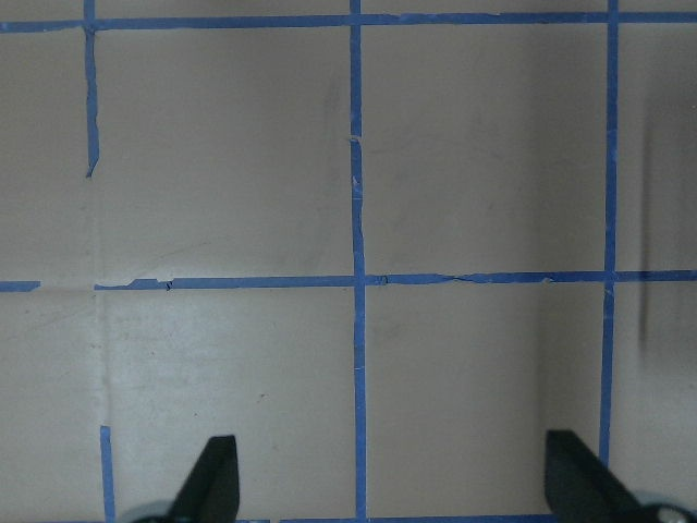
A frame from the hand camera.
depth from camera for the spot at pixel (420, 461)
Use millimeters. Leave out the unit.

491

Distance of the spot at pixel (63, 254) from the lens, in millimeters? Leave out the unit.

475

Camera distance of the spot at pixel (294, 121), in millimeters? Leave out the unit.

467

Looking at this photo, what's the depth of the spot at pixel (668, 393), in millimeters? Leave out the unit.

487

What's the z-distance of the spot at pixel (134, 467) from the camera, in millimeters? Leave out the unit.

490

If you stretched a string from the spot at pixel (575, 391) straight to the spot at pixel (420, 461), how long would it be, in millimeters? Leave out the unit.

163

